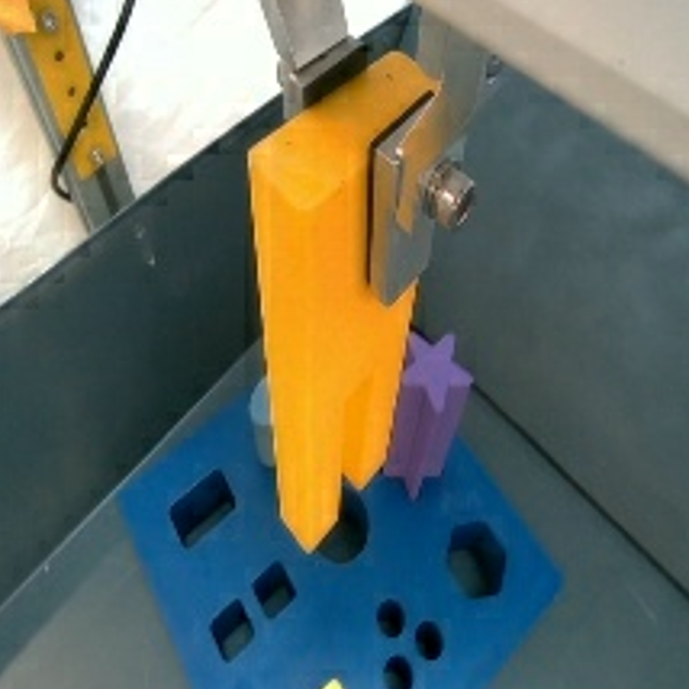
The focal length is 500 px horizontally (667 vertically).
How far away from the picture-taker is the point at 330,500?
0.735 ft

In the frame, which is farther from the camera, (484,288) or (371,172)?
(484,288)

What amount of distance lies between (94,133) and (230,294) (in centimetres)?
14.2

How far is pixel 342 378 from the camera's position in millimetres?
172

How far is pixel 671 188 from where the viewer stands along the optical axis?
0.379 m

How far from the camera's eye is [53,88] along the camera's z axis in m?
0.326

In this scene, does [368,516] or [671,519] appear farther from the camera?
[671,519]

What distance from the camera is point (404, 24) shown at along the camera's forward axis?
47.0 cm

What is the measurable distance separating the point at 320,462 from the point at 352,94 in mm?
105

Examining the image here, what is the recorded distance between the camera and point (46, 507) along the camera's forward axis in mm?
376

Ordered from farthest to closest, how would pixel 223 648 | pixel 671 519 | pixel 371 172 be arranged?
1. pixel 671 519
2. pixel 223 648
3. pixel 371 172

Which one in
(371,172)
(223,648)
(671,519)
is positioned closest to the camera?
(371,172)

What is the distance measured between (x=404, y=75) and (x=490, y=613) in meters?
0.289

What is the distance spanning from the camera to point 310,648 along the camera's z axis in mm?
324

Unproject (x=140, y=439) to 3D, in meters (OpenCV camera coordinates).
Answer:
(-0.172, 0.060, 0.420)

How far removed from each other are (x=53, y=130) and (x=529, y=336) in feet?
1.287

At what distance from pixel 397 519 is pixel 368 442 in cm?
15.7

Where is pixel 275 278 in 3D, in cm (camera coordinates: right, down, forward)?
(-1.9, -1.4, 13.9)

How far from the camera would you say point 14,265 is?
0.405m

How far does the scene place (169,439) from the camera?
0.437m

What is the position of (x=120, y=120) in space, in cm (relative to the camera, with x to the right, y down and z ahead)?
(-18.9, -14.2, 41.8)

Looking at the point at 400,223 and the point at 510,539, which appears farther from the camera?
the point at 510,539

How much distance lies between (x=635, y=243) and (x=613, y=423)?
0.109 meters
